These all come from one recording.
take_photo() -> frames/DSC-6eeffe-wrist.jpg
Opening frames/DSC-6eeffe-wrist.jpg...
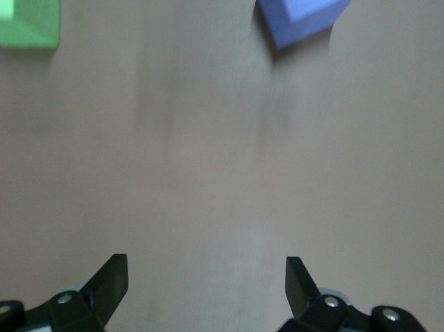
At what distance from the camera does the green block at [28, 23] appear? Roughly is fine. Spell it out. Ten inches
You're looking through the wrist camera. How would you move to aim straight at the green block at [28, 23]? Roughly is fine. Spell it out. Left seven inches, up seven inches
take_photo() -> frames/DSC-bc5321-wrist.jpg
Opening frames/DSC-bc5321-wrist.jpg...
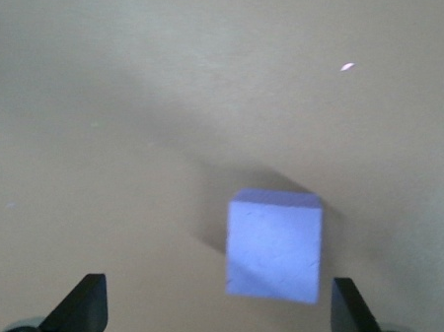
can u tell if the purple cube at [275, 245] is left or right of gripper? Right
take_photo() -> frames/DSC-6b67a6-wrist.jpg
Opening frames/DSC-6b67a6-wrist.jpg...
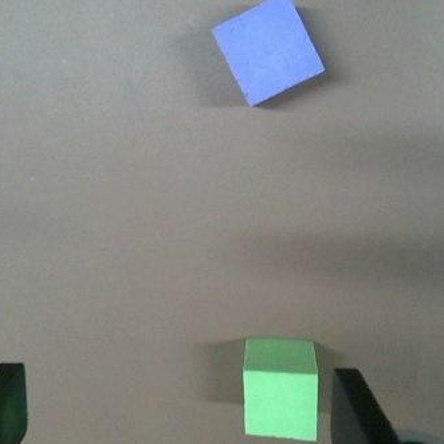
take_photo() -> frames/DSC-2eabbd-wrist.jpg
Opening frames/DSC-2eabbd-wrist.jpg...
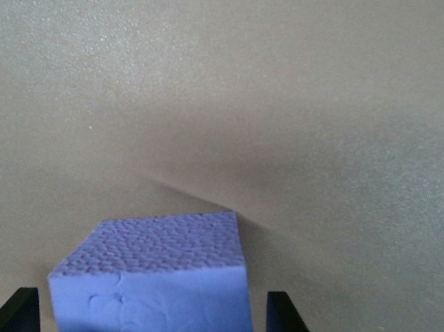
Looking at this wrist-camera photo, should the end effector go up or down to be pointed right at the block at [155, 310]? Up
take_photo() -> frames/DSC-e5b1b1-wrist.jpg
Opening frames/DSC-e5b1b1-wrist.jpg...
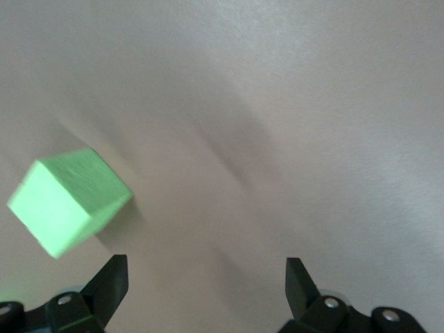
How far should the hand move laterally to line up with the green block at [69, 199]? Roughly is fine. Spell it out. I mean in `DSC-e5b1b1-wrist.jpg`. Left four inches
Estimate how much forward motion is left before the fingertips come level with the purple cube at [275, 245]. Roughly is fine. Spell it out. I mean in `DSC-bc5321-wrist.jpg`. Three inches
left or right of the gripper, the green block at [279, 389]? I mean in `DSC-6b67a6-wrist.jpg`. Right
